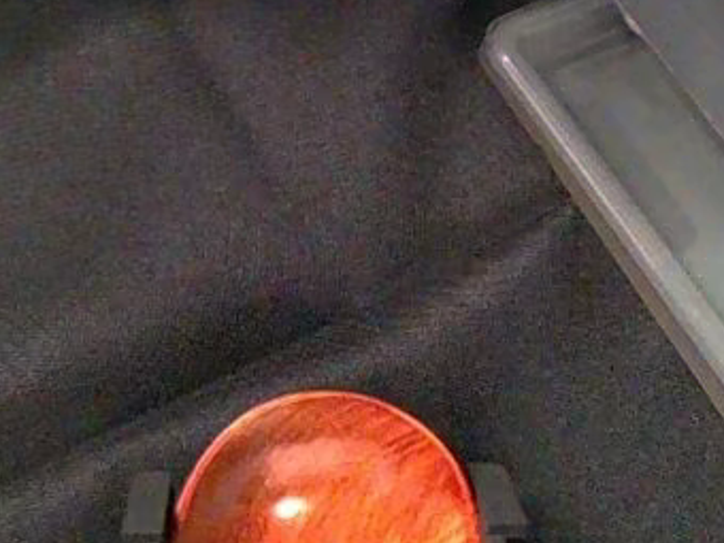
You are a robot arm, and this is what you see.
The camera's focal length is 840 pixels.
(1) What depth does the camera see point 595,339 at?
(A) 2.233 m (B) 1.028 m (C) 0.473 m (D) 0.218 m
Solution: (D)
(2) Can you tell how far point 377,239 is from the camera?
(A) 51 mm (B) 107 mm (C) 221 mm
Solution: (C)
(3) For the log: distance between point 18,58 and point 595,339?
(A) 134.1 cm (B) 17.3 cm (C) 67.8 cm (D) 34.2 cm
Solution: (B)
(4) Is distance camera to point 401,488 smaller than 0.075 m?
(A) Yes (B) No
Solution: (B)
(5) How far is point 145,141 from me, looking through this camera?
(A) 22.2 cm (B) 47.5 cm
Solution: (A)
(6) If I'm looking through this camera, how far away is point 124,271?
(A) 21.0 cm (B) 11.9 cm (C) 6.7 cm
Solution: (A)
